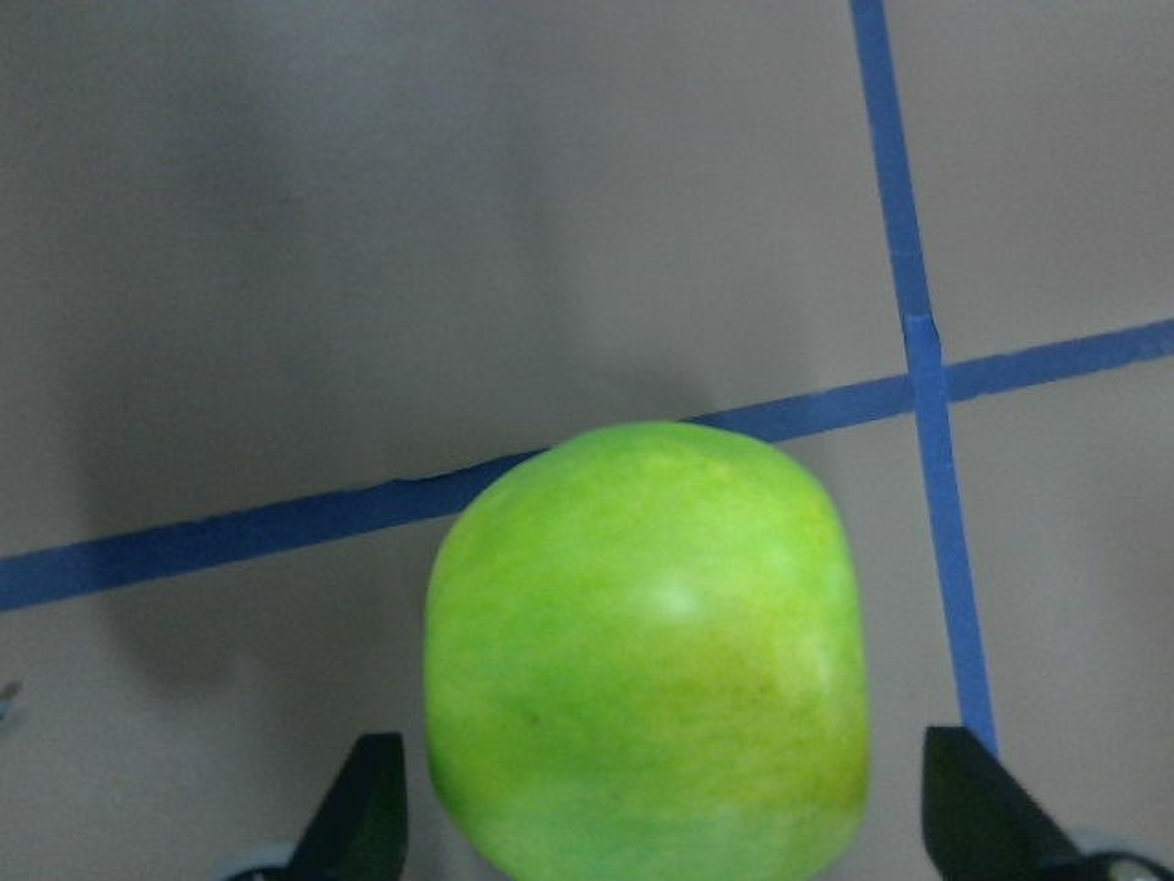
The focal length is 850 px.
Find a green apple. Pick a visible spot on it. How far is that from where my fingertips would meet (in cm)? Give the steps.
Where the fingertips would meet: pixel (657, 749), depth ≈ 16.0 cm
Green apple: pixel (646, 689), depth ≈ 11.5 cm
Forward = object depth - fingertip depth = 11.5 - 16.0 = -4.5 cm
Right of the fingertips ≈ -0.5 cm
Down from the fingertips ≈ -2.4 cm
Straight-line distance = √(forward² + right² + down²) = √((-4.5)² + (-0.5)² + (-2.4)²) = 5.1 cm
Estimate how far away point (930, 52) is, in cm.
21.8
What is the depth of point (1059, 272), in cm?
23.0
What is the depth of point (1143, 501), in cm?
23.9
